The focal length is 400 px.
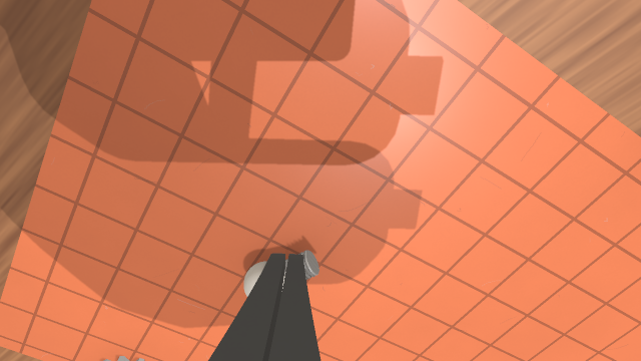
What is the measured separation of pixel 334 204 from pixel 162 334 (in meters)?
0.12

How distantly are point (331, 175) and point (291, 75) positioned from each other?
0.142 ft

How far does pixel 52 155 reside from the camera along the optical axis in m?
0.16

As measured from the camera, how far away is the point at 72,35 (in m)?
0.14

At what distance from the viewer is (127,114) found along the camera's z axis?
15.3cm

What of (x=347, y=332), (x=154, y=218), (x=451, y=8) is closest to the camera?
(x=451, y=8)

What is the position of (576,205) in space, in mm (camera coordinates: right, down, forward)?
(108, 10, 171)

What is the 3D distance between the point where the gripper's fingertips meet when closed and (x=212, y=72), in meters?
0.07

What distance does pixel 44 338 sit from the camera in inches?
8.47

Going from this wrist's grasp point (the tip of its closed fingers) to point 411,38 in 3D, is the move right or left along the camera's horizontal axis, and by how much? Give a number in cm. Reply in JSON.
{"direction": "right", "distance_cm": 4.0}

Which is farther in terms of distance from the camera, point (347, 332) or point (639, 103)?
point (347, 332)

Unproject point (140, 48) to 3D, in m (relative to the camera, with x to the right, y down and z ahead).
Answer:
(-0.062, -0.046, 0.141)

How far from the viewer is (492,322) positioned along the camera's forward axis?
0.21m

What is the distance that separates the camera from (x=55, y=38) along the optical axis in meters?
0.14

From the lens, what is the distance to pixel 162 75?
145mm

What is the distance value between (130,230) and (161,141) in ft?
0.16

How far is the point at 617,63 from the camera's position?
142mm

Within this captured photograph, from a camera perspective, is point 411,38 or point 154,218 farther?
point 154,218

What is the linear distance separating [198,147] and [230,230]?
4.1 centimetres

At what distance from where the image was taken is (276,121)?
0.503 feet

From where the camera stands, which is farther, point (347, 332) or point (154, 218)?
point (347, 332)

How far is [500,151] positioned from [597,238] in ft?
0.22

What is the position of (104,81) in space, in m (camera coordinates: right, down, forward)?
(-0.078, -0.036, 0.146)

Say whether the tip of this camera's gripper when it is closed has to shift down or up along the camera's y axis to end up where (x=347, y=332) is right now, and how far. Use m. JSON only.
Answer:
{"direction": "down", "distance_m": 0.058}

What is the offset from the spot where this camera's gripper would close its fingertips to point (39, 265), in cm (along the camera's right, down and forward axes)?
(-12.3, 1.9, 8.0)

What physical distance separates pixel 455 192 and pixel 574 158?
0.155 ft

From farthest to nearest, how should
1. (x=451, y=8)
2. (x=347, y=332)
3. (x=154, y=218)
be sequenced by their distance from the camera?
1. (x=347, y=332)
2. (x=154, y=218)
3. (x=451, y=8)
